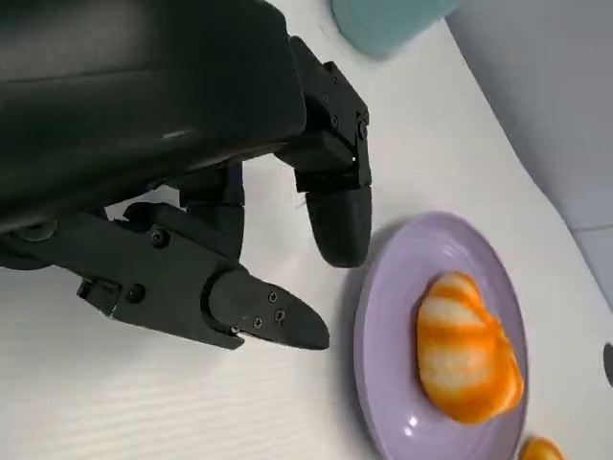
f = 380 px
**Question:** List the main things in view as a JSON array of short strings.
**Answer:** ["black robot gripper", "purple plate", "orange-and-cream striped bread-like item on the plate", "teal object at the top edge", "partly visible orange item at the bottom edge", "white tabletop"]

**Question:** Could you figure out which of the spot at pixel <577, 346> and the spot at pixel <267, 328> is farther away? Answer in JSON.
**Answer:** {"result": "spot at pixel <577, 346>"}

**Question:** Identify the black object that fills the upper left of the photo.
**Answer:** It is a robot gripper with two dark, jointed fingers.

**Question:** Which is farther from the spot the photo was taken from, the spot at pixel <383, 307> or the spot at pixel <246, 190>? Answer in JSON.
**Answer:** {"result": "spot at pixel <383, 307>"}

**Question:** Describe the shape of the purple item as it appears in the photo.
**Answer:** It appears as an oval with a smooth, rounded rim.

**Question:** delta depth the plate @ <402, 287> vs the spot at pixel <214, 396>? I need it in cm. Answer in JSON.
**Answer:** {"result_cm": 8.9}

